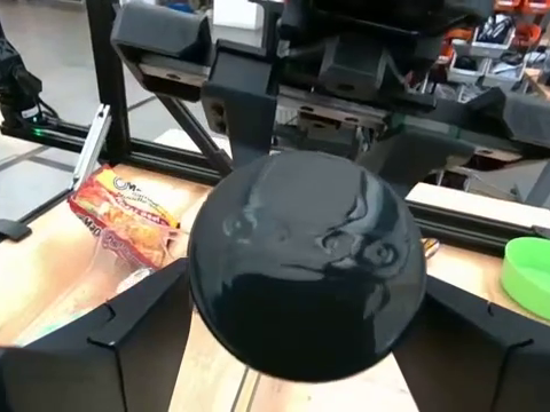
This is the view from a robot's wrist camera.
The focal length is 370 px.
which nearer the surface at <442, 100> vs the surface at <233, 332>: the surface at <233, 332>
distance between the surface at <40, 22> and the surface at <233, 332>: 6510mm
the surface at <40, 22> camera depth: 4998mm
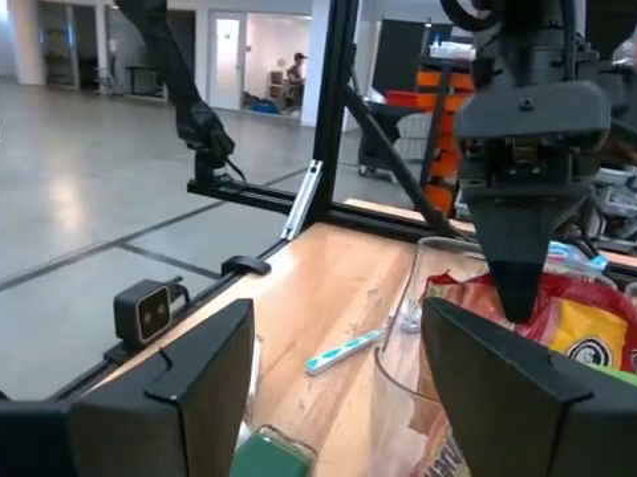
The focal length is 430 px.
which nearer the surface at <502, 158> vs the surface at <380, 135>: the surface at <502, 158>
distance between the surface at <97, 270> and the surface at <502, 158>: 2326mm
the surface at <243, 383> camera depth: 91mm
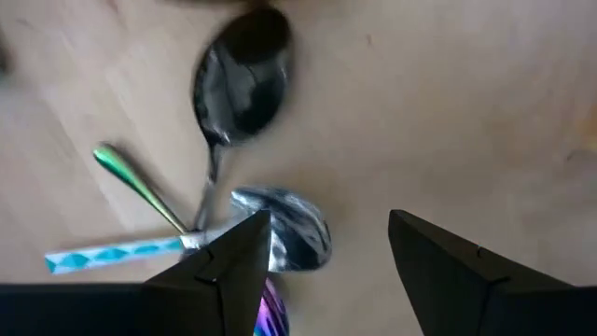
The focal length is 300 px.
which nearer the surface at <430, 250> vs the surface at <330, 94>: the surface at <430, 250>
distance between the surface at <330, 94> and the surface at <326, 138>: 16mm
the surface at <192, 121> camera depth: 133mm
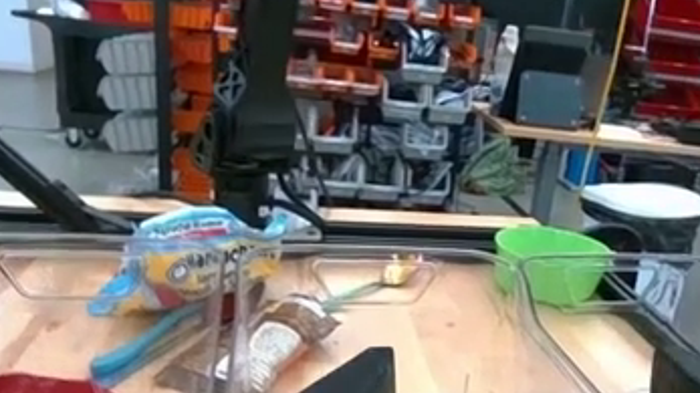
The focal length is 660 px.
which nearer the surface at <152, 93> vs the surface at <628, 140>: the surface at <628, 140>
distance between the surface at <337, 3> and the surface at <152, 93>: 904mm
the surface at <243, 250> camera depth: 539mm
